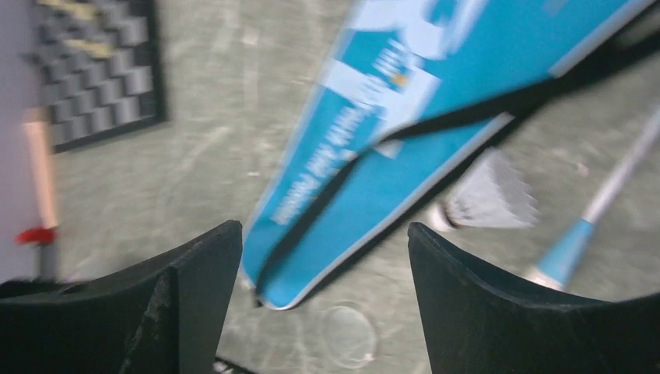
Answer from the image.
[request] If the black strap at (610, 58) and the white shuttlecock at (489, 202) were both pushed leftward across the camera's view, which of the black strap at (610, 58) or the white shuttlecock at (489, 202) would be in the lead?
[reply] the white shuttlecock
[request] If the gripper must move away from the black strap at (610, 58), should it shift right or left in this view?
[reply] left
